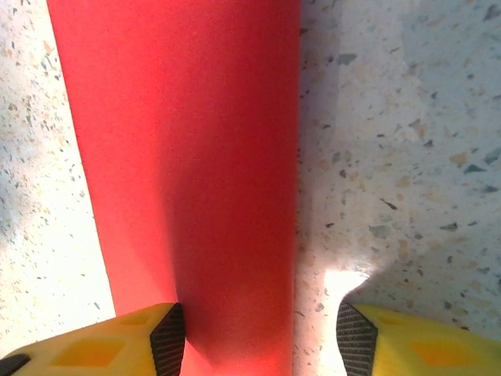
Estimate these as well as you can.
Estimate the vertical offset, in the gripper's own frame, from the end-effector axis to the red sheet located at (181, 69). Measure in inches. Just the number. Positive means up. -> 2.5
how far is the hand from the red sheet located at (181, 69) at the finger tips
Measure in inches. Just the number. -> 2.7
